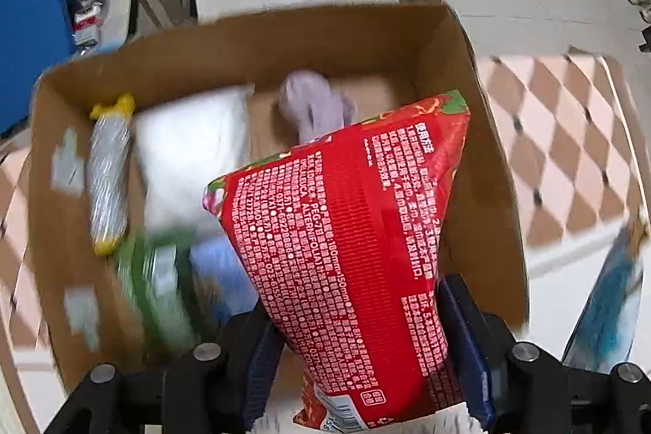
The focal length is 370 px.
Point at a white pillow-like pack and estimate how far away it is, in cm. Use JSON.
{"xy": [189, 141], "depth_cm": 26.0}
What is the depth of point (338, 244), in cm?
10.1
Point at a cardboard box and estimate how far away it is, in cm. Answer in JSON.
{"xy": [389, 57], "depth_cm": 30.8}
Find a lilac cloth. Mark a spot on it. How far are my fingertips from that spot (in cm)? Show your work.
Where the fingertips would meet: pixel (361, 278), depth ≈ 13.1 cm
Lilac cloth: pixel (309, 102), depth ≈ 27.7 cm
Forward = object depth - fingertip depth = 27.7 - 13.1 = 14.6 cm
Right of the fingertips ≈ -4.0 cm
Down from the fingertips ≈ -9.5 cm
Straight-line distance = sqrt(forward^2 + right^2 + down^2) = sqrt(14.6^2 + (-4.0)^2 + (-9.5)^2) = 17.9 cm
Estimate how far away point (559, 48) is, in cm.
123.6
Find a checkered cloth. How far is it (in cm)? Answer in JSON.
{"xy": [562, 132], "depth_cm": 35.0}
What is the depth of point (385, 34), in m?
0.28
